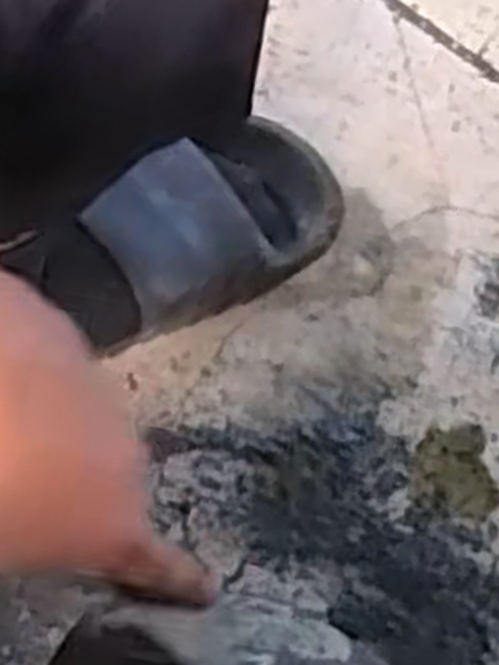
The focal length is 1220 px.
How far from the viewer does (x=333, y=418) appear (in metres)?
0.69

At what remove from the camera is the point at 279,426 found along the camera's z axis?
0.69 metres

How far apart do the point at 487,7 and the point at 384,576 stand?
13.20 inches

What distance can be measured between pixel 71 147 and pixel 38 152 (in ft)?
0.06

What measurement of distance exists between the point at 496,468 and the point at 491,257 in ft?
0.40

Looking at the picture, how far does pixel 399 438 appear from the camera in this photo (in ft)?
2.24

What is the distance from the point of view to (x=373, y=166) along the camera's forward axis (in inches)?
27.64

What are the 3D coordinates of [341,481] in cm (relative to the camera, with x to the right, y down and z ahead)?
(5.2, 8.2, 68.0)

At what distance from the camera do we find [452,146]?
70.3cm

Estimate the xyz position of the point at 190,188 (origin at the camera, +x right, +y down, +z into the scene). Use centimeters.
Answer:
(-3.1, -7.7, 65.4)

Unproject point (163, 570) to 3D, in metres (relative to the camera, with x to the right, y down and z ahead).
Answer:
(-0.029, 0.082, 0.428)

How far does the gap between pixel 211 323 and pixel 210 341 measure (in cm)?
1.1

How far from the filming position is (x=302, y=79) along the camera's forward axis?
71.3 cm

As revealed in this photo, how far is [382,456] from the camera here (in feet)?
2.23

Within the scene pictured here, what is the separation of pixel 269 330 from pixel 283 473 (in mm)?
80

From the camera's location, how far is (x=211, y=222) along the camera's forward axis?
65.4 cm

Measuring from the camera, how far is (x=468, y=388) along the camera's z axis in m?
0.68
